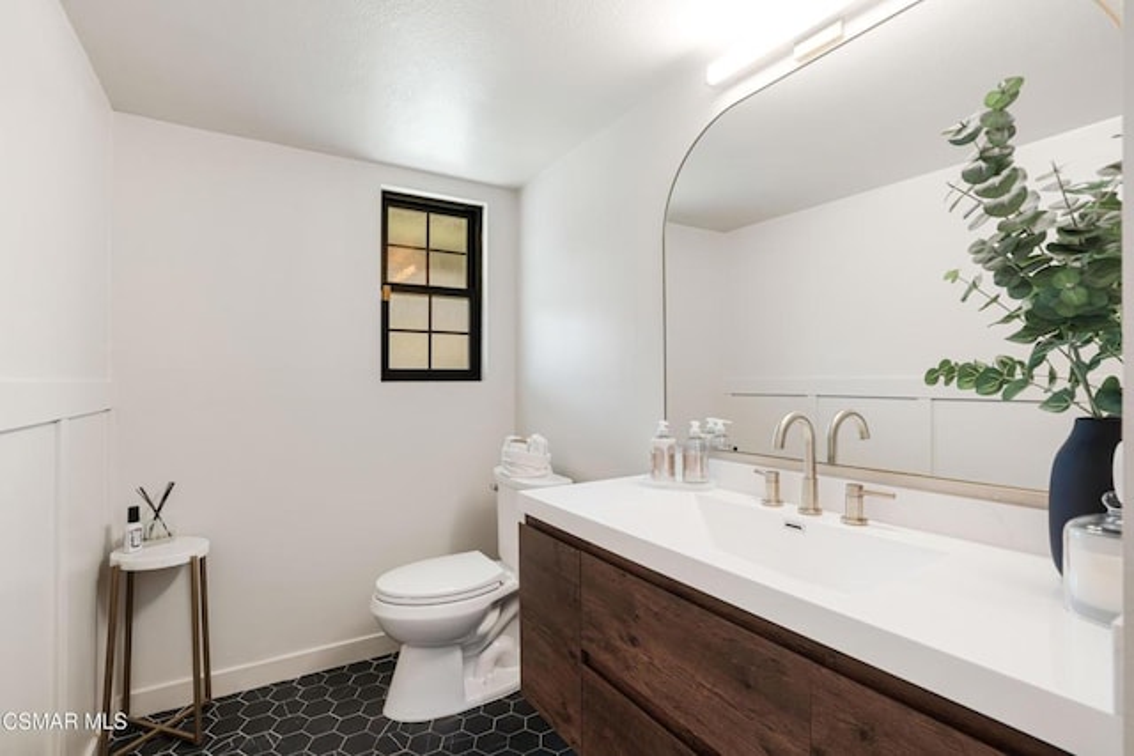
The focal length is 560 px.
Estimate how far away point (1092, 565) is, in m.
0.75
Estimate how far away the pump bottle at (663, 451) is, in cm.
172.7
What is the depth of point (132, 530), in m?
1.97
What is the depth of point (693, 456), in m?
1.68
